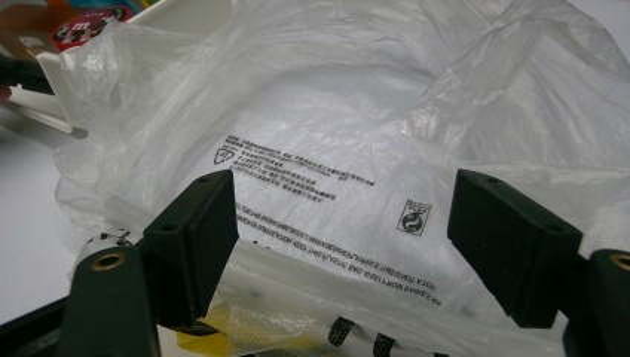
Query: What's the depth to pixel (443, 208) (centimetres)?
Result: 18.9 cm.
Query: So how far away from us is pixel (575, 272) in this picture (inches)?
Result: 2.6 in.
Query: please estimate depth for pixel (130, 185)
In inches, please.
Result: 7.8 in.
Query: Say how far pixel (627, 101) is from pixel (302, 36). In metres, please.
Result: 0.218 m.
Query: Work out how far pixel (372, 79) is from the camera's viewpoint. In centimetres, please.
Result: 27.9 cm.
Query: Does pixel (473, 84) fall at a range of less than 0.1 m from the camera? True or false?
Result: False.
